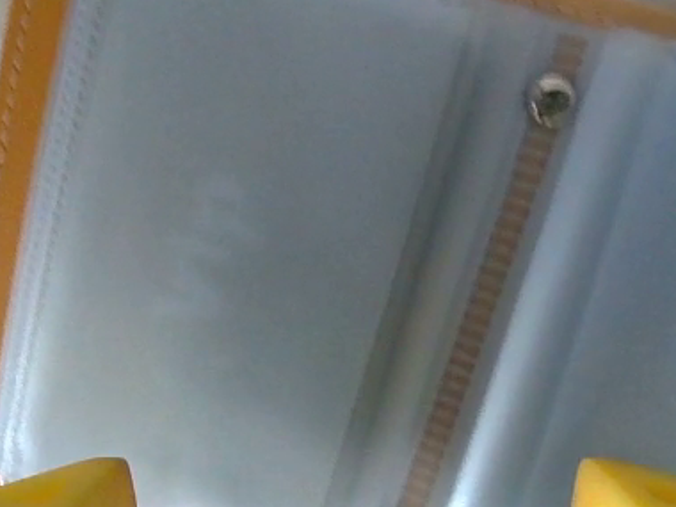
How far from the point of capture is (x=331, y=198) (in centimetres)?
9.9

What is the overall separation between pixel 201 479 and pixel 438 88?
0.07 m

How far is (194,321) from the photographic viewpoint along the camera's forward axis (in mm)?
107

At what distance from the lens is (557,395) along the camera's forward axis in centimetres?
9.9

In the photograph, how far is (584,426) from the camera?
3.89 inches

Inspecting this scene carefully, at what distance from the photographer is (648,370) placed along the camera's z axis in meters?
0.10

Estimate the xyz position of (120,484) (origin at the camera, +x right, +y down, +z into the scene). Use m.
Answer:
(-0.028, 0.029, 0.090)

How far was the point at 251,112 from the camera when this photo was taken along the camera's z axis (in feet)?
0.33

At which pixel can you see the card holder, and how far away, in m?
(262, 241), 0.102 m

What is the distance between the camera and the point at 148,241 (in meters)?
0.11

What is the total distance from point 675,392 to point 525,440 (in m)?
0.02

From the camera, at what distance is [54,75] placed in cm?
10.4

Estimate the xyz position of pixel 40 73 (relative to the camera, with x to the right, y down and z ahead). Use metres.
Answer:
(-0.045, -0.027, 0.105)

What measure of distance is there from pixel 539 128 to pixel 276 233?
0.130 ft

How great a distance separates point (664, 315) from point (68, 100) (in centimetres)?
9.1
